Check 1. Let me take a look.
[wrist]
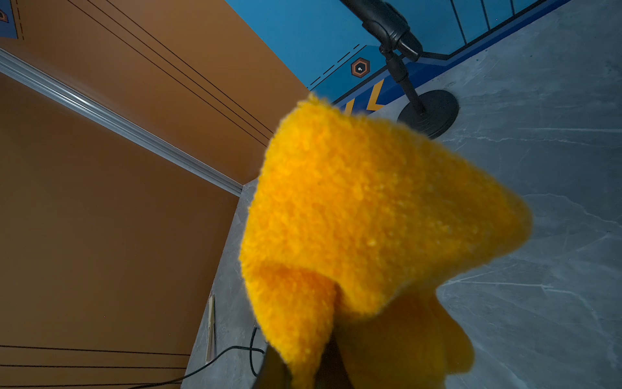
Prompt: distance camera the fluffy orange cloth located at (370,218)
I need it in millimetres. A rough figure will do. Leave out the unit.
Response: 61

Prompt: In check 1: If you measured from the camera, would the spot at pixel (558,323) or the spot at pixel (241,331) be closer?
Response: spot at pixel (558,323)

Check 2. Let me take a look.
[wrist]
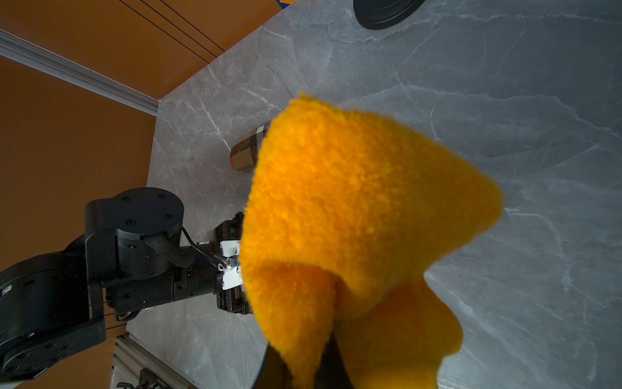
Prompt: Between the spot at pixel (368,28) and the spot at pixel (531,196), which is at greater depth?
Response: spot at pixel (368,28)

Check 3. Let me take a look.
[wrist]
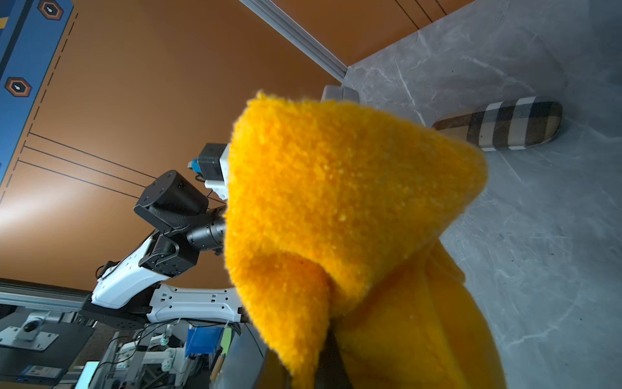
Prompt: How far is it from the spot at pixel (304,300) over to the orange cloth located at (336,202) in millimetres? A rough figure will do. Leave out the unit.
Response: 29

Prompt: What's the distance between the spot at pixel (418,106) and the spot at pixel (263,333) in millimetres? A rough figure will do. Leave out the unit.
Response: 535

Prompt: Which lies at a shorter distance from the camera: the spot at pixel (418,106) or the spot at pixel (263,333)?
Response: spot at pixel (263,333)

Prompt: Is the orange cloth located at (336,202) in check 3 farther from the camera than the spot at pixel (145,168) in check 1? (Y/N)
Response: N

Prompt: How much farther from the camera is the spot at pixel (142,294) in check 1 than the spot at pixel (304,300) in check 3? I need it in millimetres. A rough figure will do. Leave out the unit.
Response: 662

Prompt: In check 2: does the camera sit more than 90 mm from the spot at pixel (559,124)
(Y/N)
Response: Y

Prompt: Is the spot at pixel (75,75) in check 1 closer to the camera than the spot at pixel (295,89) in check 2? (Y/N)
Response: N

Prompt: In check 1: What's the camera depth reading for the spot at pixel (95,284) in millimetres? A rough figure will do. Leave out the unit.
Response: 655

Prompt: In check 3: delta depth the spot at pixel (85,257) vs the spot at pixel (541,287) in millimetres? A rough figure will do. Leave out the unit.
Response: 417

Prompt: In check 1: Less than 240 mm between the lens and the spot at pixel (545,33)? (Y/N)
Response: N

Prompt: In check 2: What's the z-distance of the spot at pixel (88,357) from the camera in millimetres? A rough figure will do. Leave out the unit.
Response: 628

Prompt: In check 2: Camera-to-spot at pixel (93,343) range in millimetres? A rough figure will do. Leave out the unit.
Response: 204

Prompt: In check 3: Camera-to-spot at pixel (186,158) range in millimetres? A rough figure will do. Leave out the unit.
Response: 721

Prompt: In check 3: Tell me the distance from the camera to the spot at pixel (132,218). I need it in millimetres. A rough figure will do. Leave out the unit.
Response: 689

